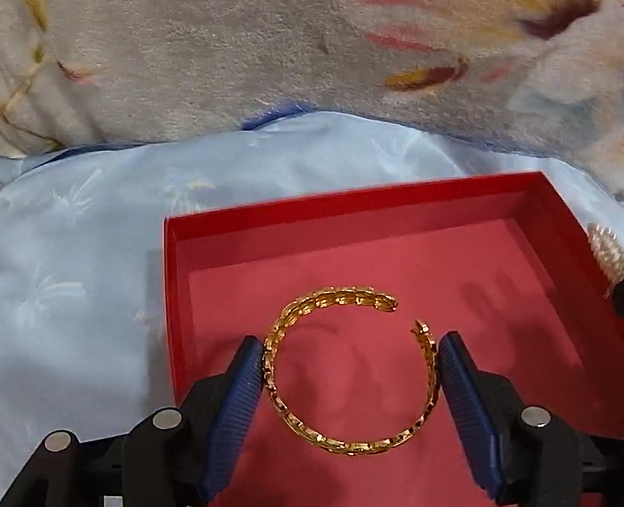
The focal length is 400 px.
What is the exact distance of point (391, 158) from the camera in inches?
10.57

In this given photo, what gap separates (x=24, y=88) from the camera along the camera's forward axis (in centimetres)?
25.5

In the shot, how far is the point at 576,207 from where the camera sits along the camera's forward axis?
0.839 ft

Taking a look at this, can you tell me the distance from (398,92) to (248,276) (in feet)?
0.526

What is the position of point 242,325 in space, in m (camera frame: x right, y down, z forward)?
(-0.038, 0.039, 0.212)

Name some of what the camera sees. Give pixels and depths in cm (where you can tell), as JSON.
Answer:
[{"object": "pearls", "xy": [607, 254], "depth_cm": 14.8}, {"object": "light blue sheet", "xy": [27, 321], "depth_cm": 19.6}, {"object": "red tray", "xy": [284, 219], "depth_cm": 21.6}, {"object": "gold chain cuff bracelet", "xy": [340, 438]}]

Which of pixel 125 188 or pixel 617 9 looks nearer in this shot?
pixel 617 9

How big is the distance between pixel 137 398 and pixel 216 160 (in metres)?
0.170

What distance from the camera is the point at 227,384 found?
0.090 metres

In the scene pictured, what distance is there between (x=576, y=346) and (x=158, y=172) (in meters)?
0.322

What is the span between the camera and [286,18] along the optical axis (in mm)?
216

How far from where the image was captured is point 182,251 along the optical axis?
0.694 feet

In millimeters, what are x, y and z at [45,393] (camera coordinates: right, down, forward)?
(-151, 79, 175)

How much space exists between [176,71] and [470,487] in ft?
1.050

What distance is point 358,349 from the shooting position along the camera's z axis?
21.0 centimetres

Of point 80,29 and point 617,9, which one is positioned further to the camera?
point 80,29

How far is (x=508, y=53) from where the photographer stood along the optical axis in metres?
0.209

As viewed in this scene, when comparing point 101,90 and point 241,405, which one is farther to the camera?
point 101,90
